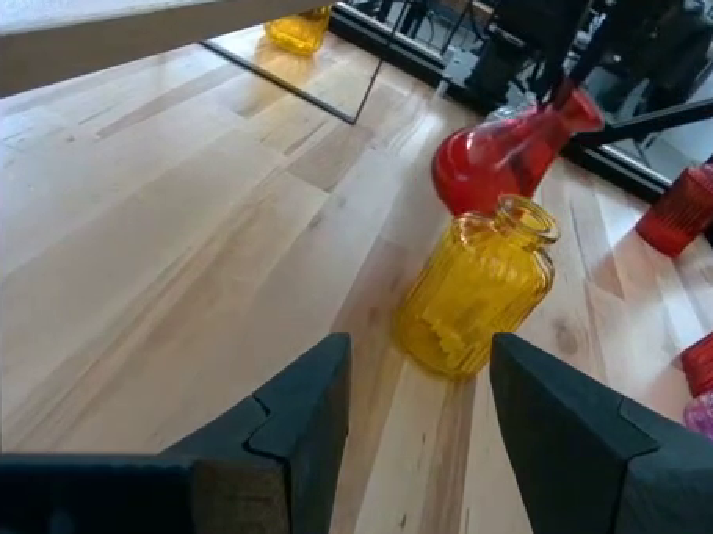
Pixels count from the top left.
> With y measured upward from the image's bottom edge, is the y of the amber vase at (484, 281) greater than the y of the red vase at (492, 160)?
no
> A crop window starts centred on the image; to move it farther from the red vase at (492, 160), should it slide left or right?
left
> If the robot turns its camera a little to the right, does the red vase at (492, 160) move toward the middle of the view?
yes
